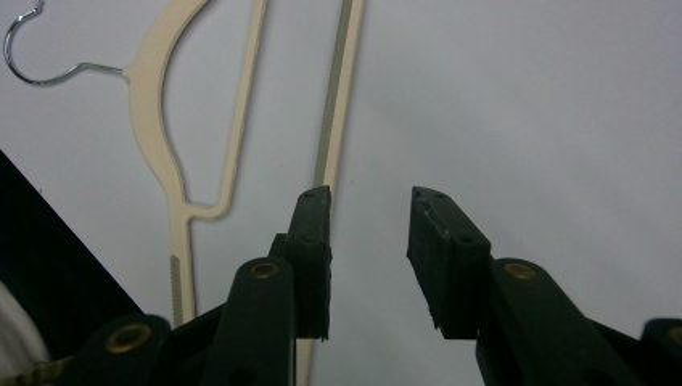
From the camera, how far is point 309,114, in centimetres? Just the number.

20.2

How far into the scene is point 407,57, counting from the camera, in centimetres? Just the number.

20.4

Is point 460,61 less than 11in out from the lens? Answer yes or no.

Yes.

